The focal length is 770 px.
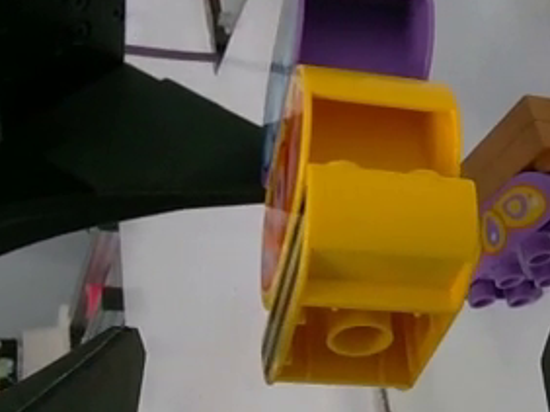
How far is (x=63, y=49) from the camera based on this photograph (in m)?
0.22

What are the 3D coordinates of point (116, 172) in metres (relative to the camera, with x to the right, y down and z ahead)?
(-0.042, -0.009, 0.211)

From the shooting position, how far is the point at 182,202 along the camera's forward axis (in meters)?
0.21

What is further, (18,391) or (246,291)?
(246,291)

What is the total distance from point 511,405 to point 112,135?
6.30 inches

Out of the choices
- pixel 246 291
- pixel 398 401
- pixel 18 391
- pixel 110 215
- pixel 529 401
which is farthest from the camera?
pixel 246 291

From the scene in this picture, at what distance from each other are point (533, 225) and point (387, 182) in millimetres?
95

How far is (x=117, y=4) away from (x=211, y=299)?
38.0 cm

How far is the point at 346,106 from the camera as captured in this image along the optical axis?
0.15 meters

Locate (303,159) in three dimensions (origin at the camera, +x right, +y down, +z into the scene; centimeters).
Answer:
(0.5, -0.9, 14.4)

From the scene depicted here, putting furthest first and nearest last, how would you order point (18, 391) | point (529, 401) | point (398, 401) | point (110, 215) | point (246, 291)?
point (246, 291) → point (398, 401) → point (529, 401) → point (110, 215) → point (18, 391)

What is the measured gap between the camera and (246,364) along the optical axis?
50.7 cm

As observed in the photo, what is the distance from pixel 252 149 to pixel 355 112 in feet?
0.27

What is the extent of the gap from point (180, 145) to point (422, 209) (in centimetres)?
10.6

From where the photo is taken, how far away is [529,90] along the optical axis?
26.4 centimetres

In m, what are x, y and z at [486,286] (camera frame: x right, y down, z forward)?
(0.068, 0.026, 0.239)

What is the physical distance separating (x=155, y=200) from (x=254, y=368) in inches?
11.80

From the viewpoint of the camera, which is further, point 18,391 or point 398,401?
point 398,401

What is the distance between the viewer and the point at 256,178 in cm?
21.5

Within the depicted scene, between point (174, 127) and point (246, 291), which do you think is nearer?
point (174, 127)

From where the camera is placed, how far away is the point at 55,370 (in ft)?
0.41

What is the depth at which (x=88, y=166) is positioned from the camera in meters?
0.21

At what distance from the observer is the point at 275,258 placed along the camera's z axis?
0.16 m
